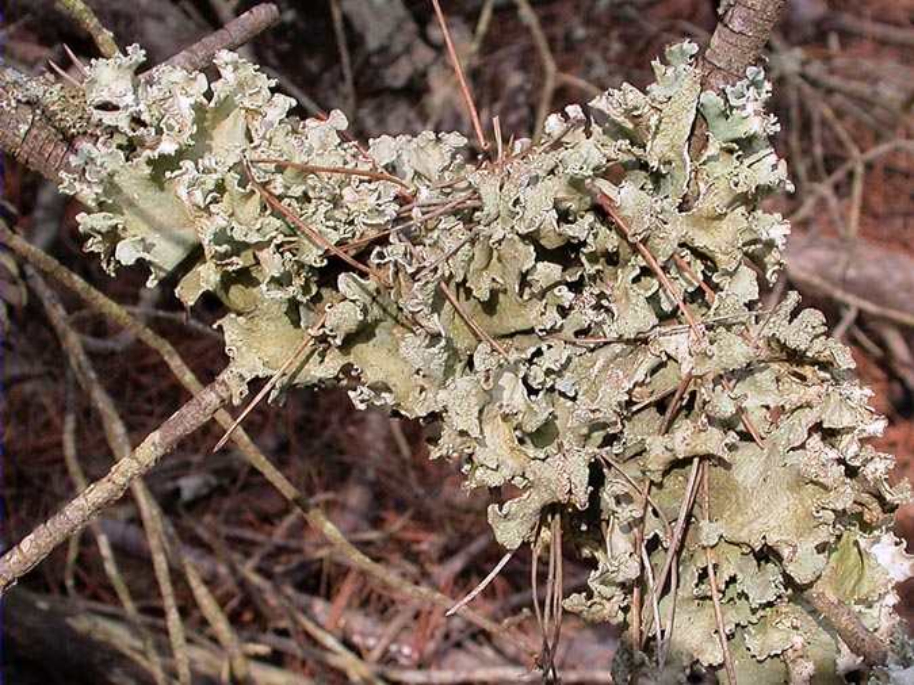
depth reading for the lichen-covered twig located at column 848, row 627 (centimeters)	41.3
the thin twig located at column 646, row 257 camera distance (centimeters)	41.5
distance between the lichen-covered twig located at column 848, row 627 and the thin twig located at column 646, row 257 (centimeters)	10.6
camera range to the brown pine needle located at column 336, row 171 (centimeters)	41.9
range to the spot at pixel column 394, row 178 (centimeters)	42.9
